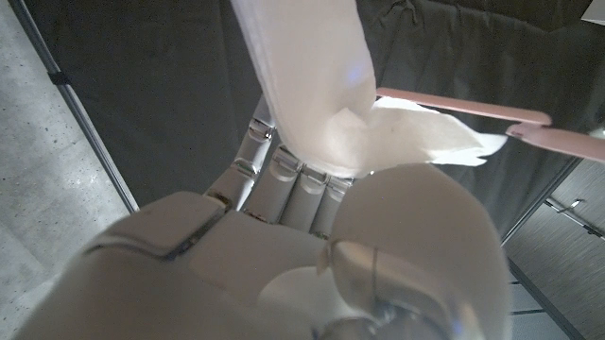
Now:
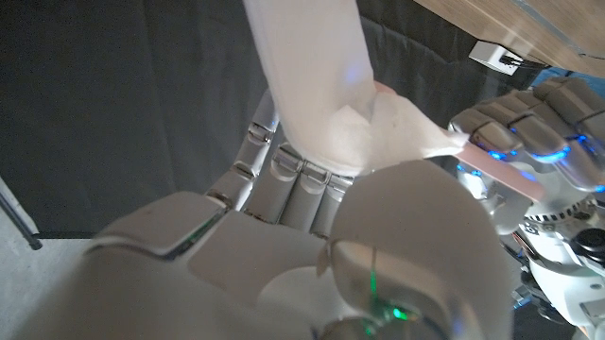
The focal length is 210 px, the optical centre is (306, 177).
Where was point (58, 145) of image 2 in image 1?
[163, 162]
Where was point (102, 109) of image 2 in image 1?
[193, 129]
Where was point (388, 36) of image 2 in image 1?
[465, 16]
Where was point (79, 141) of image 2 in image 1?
[178, 157]
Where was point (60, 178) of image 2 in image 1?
[164, 188]
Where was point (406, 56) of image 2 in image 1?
[487, 34]
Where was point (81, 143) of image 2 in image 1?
[179, 159]
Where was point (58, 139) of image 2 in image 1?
[164, 157]
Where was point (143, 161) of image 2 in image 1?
[222, 172]
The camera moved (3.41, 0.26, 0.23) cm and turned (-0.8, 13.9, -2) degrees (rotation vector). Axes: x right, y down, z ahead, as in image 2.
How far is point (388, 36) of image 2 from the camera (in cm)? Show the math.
Match in image 1: (465, 16)
Lens distortion: small, but non-square pixels can throw off triangulation
Depth by eye ≈ 54.3 cm
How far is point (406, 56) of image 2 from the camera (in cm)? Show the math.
Match in image 1: (487, 34)
Lens distortion: small, but non-square pixels can throw off triangulation
Depth by eye ≈ 58.6 cm
